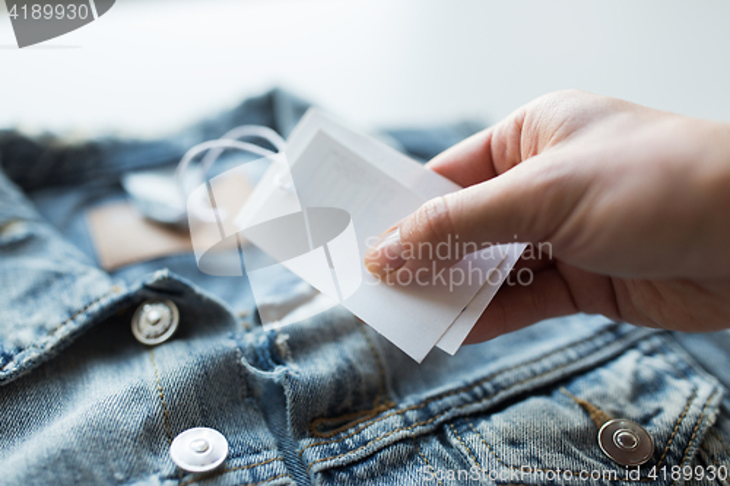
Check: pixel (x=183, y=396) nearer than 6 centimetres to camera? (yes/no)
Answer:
No.
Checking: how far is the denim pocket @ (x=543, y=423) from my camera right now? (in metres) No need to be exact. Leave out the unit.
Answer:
0.15
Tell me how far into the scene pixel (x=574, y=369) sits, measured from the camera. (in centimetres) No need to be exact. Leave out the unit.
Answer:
17
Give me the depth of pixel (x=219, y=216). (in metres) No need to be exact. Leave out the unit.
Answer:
0.20
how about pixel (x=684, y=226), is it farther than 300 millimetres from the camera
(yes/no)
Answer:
No.
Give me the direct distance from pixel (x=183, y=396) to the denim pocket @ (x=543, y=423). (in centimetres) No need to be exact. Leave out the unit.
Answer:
10
